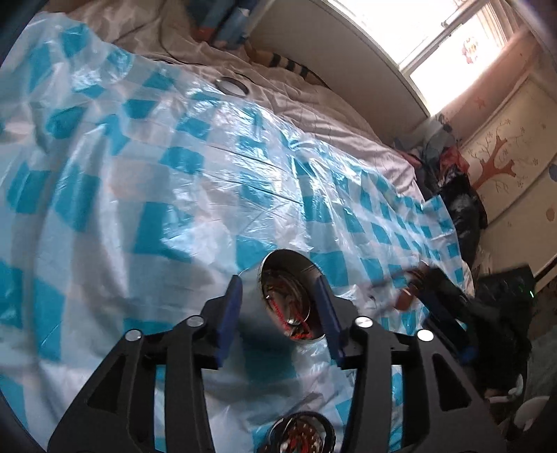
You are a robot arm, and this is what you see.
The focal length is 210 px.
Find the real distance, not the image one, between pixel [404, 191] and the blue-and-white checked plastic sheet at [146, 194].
Roughly 36.0 in in a straight line.

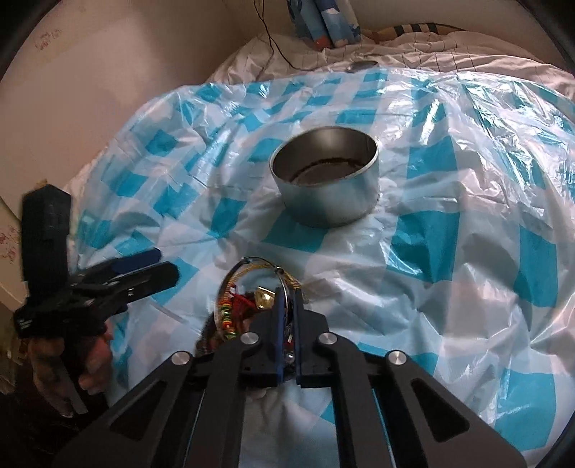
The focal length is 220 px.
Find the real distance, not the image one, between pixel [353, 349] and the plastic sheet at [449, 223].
Roughly 4.8 in in a straight line.

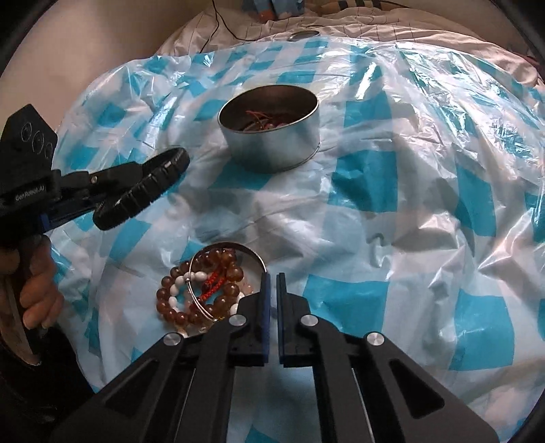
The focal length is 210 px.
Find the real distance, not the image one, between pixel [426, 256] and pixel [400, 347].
Roughly 2.5 in in a straight line.

